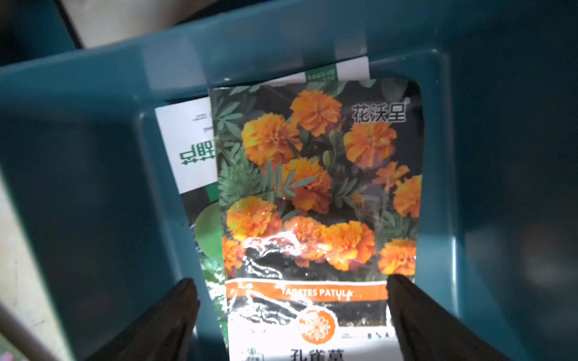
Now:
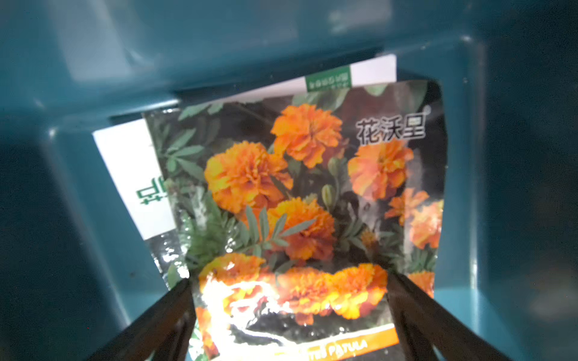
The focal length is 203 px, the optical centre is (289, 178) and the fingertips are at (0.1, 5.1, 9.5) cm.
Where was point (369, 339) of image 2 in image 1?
[354, 290]
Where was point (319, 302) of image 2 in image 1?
[315, 250]
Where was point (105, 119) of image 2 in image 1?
[166, 101]
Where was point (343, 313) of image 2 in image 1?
[335, 263]
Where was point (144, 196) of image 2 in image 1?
[184, 158]
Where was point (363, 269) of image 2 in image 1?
[353, 227]
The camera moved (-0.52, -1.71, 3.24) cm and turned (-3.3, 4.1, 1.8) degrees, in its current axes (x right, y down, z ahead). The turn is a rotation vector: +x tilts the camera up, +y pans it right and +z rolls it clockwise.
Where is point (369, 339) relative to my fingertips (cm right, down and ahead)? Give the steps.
Match in image 1: (354, 290)
Lens distortion: small
Without the rotation = (354, 290) rotated by (3.3, -4.1, -1.8) degrees = (340, 271)
Disparity in y = 271 - 339 = -68 px
Pixels from centre = 271 - 178 = 93 px
Depth = (focal length * move down - pixels from centre * move ahead) / disparity = (203 * (-1.71) - 93 * 3.24) / (-68) = (-347.13 - 301.32) / (-68) = -648.45 / (-68) = 9.5 cm
Right of the camera: about 3.8 cm
Down from the camera: about 7.1 cm
From the fingertips = (right, down, depth) - fingertips = (3.8, 7.1, 9.5) - (0.1, 5.1, 9.5) = (3.7, 2.0, 0.0) cm
Between the fingers? no
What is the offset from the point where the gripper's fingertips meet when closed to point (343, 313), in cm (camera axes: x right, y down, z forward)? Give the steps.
Match in image 1: (335, 263)
Lens distortion: small
Without the rotation = (335, 263) rotated by (3.3, -4.1, -1.8) degrees = (321, 247)
Disparity in y = 247 - 313 = -66 px
Pixels from centre = 247 - 178 = 69 px
Depth = (focal length * move down - pixels from centre * move ahead) / disparity = (203 * (-1.71) - 69 * 3.24) / (-66) = (-347.13 - 223.56) / (-66) = -570.69 / (-66) = 8.6 cm
Right of the camera: about 2.3 cm
Down from the camera: about 5.4 cm
From the fingertips = (right, down, depth) - fingertips = (2.3, 5.4, 8.6) - (0.1, 5.1, 9.5) = (2.2, 0.3, -0.9) cm
Between the fingers? maybe
